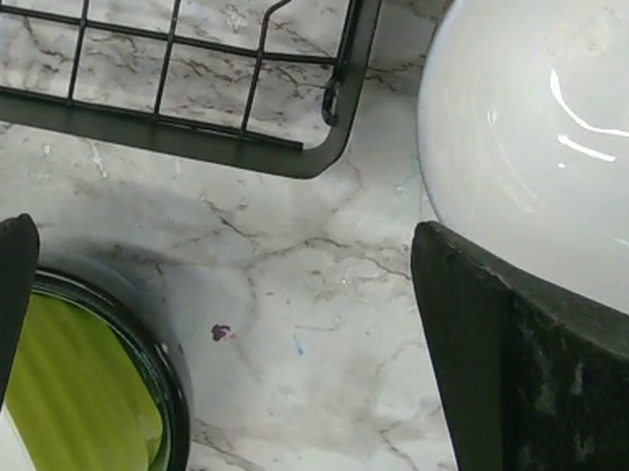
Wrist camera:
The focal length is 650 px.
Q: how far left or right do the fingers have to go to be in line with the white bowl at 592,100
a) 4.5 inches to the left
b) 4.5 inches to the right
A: b
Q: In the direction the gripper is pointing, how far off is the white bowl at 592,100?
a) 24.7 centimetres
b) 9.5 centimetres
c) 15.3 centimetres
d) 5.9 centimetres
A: d
